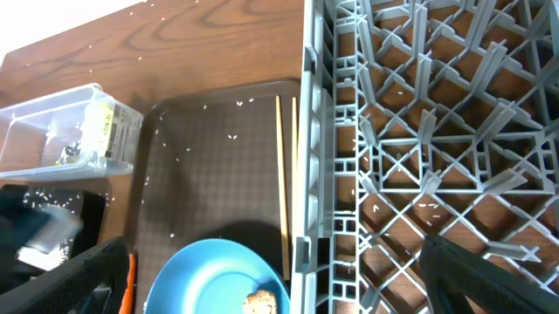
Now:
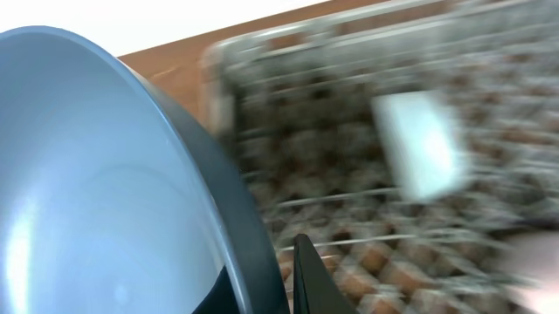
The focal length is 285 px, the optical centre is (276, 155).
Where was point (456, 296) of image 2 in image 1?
out of view
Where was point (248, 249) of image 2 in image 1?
on the gripper
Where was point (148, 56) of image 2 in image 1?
out of view
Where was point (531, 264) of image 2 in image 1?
out of view
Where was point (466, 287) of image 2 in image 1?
out of view
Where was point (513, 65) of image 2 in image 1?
out of view
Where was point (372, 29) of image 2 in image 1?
out of view
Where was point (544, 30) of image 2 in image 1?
out of view
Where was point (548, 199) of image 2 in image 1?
out of view
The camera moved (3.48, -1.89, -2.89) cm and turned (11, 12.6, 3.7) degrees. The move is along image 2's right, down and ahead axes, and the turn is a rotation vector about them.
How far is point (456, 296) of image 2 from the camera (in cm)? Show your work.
Same point in image 1: out of view, so can't triangulate
Depth by eye ≈ 28.1 cm
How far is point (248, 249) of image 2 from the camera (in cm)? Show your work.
Same point in image 1: it moves with the camera, so can't triangulate
Depth by eye ≈ 7.1 cm
